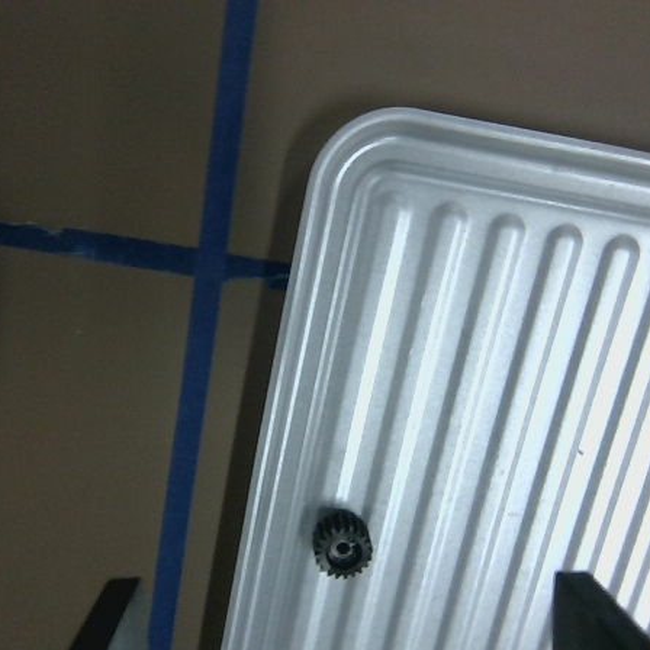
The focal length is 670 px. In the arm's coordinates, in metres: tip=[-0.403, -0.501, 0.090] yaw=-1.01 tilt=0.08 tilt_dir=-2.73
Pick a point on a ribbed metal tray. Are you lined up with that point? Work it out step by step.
Ribbed metal tray: pixel (512, 370)
Where the gripper would land: (331, 465)
Gap right in the image ≈ 0.066 m
Gap up in the image ≈ 0.035 m
Image right, in the arm's axes = (cos(yaw), sin(yaw)) = (cos(-1.01), sin(-1.01)) = (0.532, -0.847)
Image up, in the arm's axes = (-sin(yaw), cos(yaw)) = (0.847, 0.532)
Move = gap right × image right + gap up × image up = 0.066 × (0.532, -0.847) + 0.035 × (0.847, 0.532) = (0.065, -0.037) m
New position = tip + move = (-0.403, -0.501) + (0.065, -0.037) = (-0.338, -0.538) m
Length of the move = √(0.065² + (-0.037)²) = 0.075 m
Lined up (within 0.02 m)? 0.075 ≥ 0.02, so no
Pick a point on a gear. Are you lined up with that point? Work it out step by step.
Gear: pixel (341, 536)
Where the gripper would land: (331, 465)
Gap right in the image ≈ 0.004 m
Gap up in the image ≈ -0.022 m
Image right, in the arm's axes = (cos(yaw), sin(yaw)) = (cos(-1.01), sin(-1.01)) = (0.532, -0.847)
Image up, in the arm's axes = (-sin(yaw), cos(yaw)) = (0.847, 0.532)
Move = gap right × image right + gap up × image up = 0.004 × (0.532, -0.847) + (-0.022) × (0.847, 0.532) = (-0.017, -0.015) m
New position = tip + move = (-0.403, -0.501) + (-0.017, -0.015) = (-0.420, -0.516) m
Length of the move = √((-0.017)² + (-0.015)²) = 0.023 m
Lined up (within 0.02 m)? 0.023 ≥ 0.02, so no
